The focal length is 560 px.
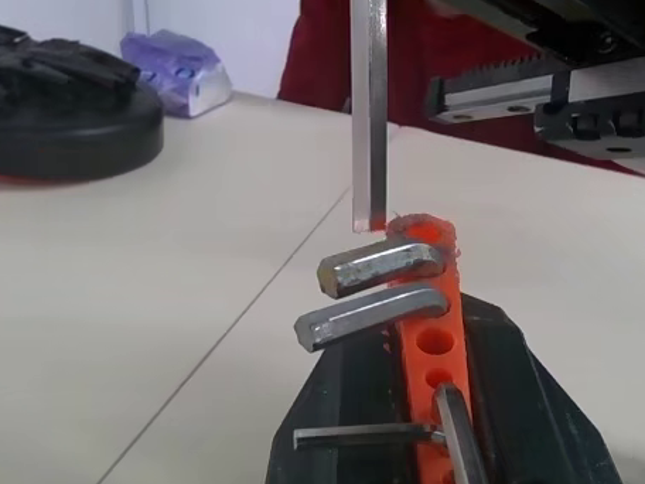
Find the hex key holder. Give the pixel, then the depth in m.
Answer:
(429, 353), 0.072 m

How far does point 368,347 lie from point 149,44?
67.4 cm

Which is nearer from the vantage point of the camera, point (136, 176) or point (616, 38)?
point (616, 38)

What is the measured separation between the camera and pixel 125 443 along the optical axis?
0.257 meters

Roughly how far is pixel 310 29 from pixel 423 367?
0.798 metres

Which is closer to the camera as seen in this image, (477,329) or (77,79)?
(477,329)

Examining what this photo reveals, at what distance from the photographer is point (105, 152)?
0.485m

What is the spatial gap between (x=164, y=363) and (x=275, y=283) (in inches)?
3.81

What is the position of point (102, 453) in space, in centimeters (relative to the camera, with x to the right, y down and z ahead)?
(-9.8, 9.5, 25.1)

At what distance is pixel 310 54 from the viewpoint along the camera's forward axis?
0.809 meters

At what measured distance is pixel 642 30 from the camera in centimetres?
10.4

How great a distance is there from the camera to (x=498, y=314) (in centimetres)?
7.9

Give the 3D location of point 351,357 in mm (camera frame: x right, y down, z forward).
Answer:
(4, 15, 72)

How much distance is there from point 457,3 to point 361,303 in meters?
0.059

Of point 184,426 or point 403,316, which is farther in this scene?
point 184,426

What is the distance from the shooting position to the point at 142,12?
99.3cm

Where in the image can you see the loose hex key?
(368, 82)

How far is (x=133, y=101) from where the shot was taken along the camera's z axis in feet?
1.734

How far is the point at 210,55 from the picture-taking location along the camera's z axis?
657mm
